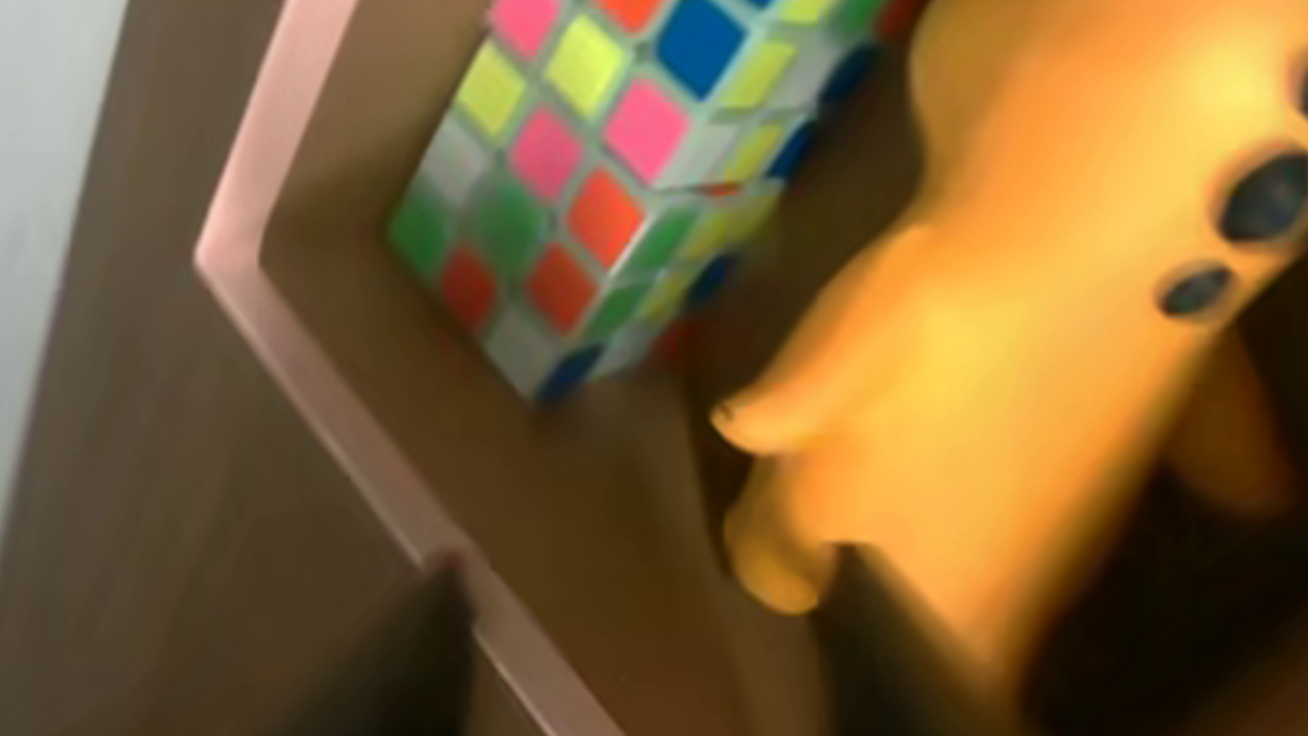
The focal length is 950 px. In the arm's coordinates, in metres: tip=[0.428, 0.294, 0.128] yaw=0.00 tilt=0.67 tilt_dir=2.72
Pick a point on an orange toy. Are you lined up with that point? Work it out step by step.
Orange toy: at (1151, 74)
Where the gripper would land if it went straight down: (882, 412)
Error right in the image ≈ 0.033 m
Error up in the image ≈ 0.053 m
Image right, in the arm's axes = (cos(yaw), sin(yaw)) = (cos(0.00), sin(0.00)) = (1.000, 0.000)
Image up, in the arm's axes = (-sin(yaw), cos(yaw)) = (0.000, 1.000)
Move = error right × image right + error up × image up = 0.033 × (1.000, 0.000) + 0.053 × (0.000, 1.000) = (0.033, 0.053) m
New position = tip + move = (0.428, 0.294) + (0.033, 0.053) = (0.461, 0.347) m
Length of the move = √(0.033² + 0.053²) = 0.062 m
Lined up (within 0.02 m)? 0.062 ≥ 0.02, so no
